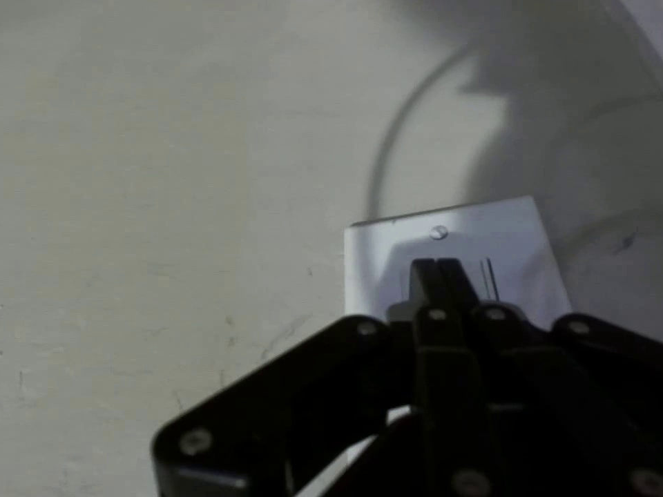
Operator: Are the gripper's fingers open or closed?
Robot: The gripper's fingers look closed, with their tips together.
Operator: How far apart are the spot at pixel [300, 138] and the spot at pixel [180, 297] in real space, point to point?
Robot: about 105 mm
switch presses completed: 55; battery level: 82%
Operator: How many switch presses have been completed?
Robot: 55 presses
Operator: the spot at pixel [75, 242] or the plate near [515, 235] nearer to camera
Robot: the plate near [515, 235]
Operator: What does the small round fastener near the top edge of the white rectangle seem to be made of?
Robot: It seems to be made of metal.
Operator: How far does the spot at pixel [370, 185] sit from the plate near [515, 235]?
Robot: about 72 mm
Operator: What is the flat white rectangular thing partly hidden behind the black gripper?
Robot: It looks like a wall plate, such as a cover for a light switch or outlet.
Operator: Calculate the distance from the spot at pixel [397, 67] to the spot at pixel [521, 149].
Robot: about 99 mm
